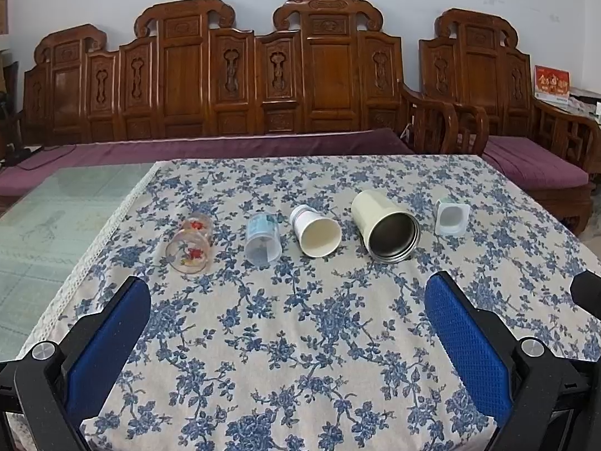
If the frame were rotated by one half-turn, where would the white paper cup seen at (316, 231) sit relative to the small white square cup seen at (451, 218), left or right?
A. right
B. left
A
To put a marker next to the white paper cup seen at (316, 231) on the side farthest from the small white square cup seen at (451, 218), should it go on the right or left of the white paper cup seen at (316, 231) in the photo?
A. left
B. right
A
